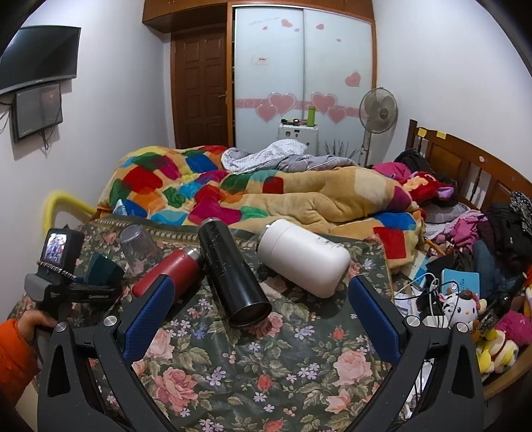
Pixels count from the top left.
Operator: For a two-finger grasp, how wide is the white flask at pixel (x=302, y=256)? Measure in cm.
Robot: Measured across, the white flask at pixel (x=302, y=256) comes to 7.8 cm.
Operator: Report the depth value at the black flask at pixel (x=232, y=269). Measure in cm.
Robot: The range from the camera to the black flask at pixel (x=232, y=269) is 27.1 cm.
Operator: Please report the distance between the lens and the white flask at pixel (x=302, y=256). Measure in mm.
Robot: Along the camera's viewing axis, the white flask at pixel (x=302, y=256) is 274 mm out.
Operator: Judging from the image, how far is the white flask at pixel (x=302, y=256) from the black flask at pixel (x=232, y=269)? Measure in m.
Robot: The straight-line distance between the white flask at pixel (x=302, y=256) and the black flask at pixel (x=232, y=269) is 0.097 m.
